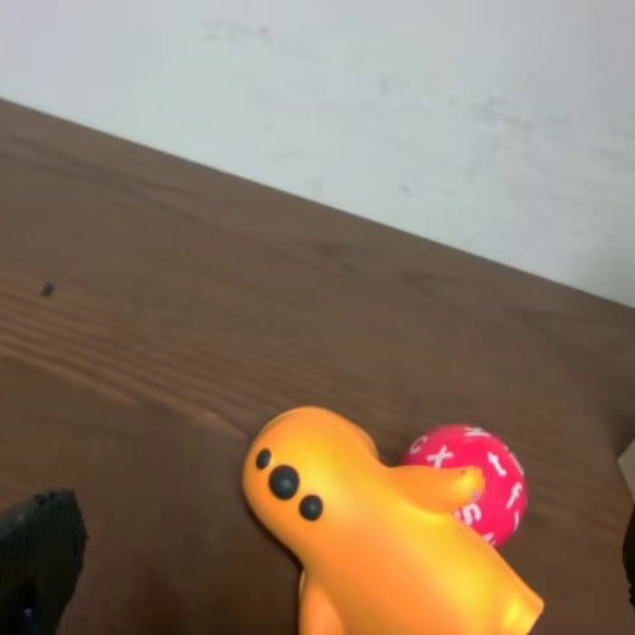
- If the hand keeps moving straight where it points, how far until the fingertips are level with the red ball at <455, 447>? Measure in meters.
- Roughly 0.150m.
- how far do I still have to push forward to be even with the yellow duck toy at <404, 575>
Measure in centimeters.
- 8.1cm or so.
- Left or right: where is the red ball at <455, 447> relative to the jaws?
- My answer: right.
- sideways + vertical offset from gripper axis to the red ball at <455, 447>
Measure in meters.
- Move 0.054m right and 0.104m down.
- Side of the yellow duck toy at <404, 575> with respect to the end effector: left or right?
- Right!
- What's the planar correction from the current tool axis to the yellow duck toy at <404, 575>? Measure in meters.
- The gripper should go 0.023m right and 0.110m down.
